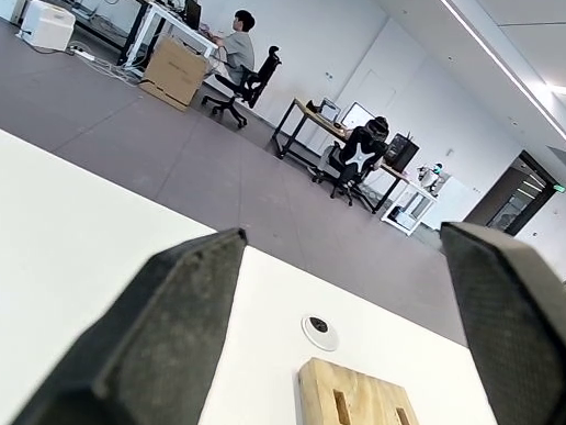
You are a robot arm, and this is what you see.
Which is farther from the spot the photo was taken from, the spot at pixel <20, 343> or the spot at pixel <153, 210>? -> The spot at pixel <153, 210>
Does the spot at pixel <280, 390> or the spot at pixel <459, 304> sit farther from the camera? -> The spot at pixel <280, 390>
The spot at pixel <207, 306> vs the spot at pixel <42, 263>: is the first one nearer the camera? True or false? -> True
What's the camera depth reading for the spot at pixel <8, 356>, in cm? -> 24.4 cm
